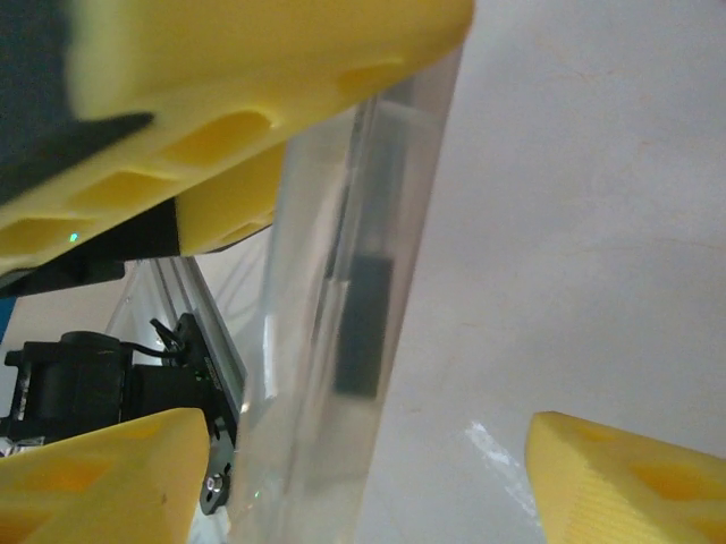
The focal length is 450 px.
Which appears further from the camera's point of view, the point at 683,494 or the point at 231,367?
the point at 231,367

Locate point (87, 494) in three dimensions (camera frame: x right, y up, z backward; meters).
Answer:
(-0.037, -0.031, -0.060)

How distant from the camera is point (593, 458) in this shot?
2.77 inches

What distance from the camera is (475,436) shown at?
0.219m

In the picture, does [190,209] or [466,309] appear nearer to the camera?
[190,209]

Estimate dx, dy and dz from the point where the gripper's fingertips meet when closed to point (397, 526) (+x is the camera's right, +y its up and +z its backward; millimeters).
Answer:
(19, -106, -147)

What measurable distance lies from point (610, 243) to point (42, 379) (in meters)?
0.369

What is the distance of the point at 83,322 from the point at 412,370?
0.606 meters

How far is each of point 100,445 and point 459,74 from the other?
27.6cm

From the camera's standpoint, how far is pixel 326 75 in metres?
0.041

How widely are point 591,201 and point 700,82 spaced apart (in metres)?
0.061

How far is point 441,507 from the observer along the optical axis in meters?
0.224

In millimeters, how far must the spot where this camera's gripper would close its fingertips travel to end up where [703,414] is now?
139

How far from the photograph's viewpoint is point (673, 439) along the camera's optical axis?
0.163 meters

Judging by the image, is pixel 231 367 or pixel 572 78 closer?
pixel 572 78

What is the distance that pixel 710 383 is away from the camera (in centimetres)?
15.9

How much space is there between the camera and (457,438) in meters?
0.226

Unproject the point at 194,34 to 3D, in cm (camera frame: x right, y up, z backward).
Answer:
(-1.2, 1.7, -3.2)

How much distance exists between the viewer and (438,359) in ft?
0.804

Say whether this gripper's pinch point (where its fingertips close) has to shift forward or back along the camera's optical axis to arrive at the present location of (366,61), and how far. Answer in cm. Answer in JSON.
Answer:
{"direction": "back", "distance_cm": 5.1}

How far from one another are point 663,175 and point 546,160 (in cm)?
5.4

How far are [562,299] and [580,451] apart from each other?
0.469 feet

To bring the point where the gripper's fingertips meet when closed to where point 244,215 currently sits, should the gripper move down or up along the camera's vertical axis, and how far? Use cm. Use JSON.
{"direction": "up", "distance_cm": 4.6}

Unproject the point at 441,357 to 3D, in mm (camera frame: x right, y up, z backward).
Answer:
(45, -48, -243)

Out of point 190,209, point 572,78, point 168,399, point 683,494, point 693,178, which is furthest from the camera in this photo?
point 168,399

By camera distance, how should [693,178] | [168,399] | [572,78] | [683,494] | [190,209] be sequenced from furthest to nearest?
1. [168,399]
2. [572,78]
3. [693,178]
4. [190,209]
5. [683,494]

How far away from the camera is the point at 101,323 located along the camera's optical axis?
2.241 ft
